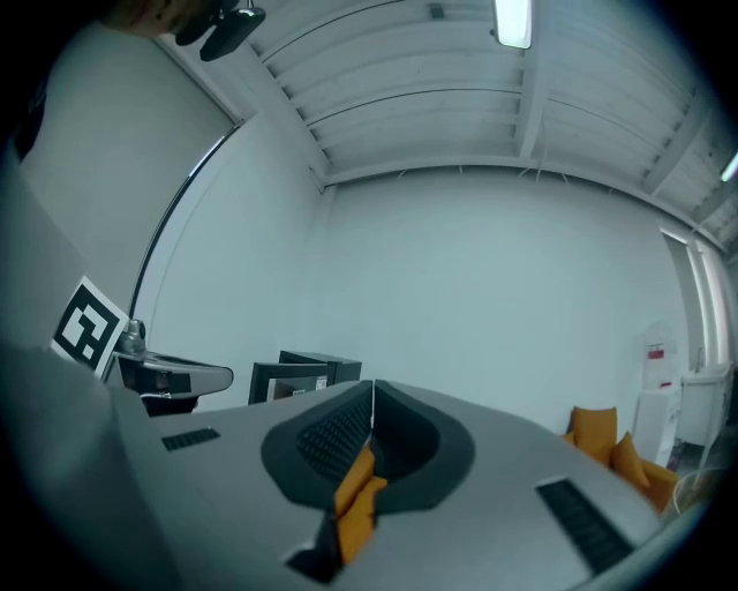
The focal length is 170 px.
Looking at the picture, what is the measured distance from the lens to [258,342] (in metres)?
1.08

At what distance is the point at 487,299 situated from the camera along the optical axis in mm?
987

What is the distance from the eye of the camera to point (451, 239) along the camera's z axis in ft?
3.85

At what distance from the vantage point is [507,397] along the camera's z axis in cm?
78.3

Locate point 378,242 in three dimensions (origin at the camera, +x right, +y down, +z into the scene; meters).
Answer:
(0.057, -0.416, 1.347)

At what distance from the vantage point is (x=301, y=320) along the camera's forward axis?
1360 mm

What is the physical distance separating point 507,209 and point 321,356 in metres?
1.76

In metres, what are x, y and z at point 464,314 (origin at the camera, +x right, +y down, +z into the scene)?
(0.577, 0.119, 1.010)

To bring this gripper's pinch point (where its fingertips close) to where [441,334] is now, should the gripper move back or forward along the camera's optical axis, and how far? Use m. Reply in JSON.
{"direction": "forward", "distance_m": 0.914}

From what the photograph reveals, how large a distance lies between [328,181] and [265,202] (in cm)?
83.5

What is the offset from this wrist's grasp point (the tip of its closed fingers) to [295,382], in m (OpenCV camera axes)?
(-0.268, 0.264, 0.458)

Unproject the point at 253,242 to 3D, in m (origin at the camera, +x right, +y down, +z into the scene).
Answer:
(-0.809, -0.358, 1.030)

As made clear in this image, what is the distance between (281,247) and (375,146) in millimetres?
1291

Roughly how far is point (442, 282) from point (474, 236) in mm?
444

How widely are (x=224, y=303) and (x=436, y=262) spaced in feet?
4.58

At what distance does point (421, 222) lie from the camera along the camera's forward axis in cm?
128.8

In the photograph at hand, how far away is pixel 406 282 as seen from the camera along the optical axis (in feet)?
3.89

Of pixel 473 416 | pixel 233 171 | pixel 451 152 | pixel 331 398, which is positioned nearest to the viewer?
pixel 473 416

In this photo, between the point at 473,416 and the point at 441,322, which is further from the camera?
the point at 441,322

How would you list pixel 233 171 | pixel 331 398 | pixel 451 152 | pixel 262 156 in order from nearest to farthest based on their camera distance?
pixel 331 398
pixel 233 171
pixel 262 156
pixel 451 152

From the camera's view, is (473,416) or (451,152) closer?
(473,416)

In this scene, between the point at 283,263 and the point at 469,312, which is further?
the point at 283,263

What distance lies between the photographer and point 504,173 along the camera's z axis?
1187 millimetres

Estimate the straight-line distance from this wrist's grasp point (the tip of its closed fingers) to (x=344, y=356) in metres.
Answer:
1.14

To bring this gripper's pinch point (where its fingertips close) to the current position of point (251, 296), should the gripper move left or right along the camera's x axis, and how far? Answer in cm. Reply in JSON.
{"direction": "left", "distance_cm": 79.9}

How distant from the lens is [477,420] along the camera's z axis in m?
0.06

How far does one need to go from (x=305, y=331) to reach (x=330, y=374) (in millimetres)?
671
